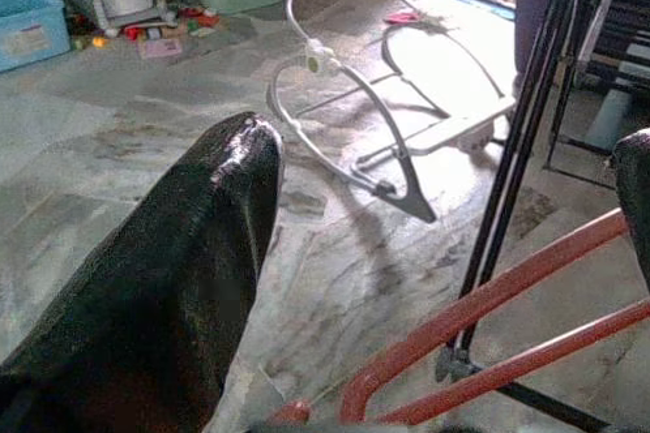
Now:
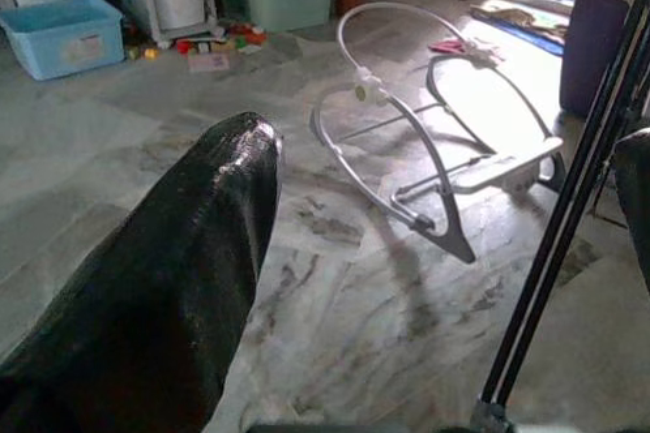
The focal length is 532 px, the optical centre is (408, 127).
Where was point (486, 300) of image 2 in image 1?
[449, 257]
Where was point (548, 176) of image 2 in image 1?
[504, 135]
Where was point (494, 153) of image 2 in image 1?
[449, 116]
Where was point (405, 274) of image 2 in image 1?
[369, 238]
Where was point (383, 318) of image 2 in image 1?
[349, 281]
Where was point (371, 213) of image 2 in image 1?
[333, 183]
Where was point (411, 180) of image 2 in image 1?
[371, 149]
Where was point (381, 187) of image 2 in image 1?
[342, 157]
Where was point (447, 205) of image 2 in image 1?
[404, 168]
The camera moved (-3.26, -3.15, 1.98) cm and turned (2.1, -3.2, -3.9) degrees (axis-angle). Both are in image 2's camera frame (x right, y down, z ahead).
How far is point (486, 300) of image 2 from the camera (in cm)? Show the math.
Match in image 1: (449, 257)
Lens distortion: small
With the camera's turn undone = (449, 257) rotated by (-2.1, 3.2, 3.9) degrees = (470, 282)
Disparity in y = 282 − 300 = -18 px
Pixels from centre = 282 − 127 = 155 px
Depth = (focal length × move down − pixels from centre × move ahead) / disparity = (532 × (-3.15) − 155 × 1.98) / (-18) = (-1675.8 − 306.9) / (-18) = -1982.7 / (-18) = 110.2 cm
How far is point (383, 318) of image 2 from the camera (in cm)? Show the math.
Match in image 1: (349, 281)
Lens distortion: small
With the camera's turn undone = (349, 281) rotated by (-2.1, 3.2, 3.9) degrees = (367, 298)
Disparity in y = 298 − 318 = -20 px
Pixels from centre = 298 − 127 = 171 px
Depth = (focal length × move down − pixels from centre × move ahead) / disparity = (532 × (-3.15) − 171 × 1.98) / (-20) = (-1675.8 − 338.58) / (-20) = -2014.38 / (-20) = 100.7 cm
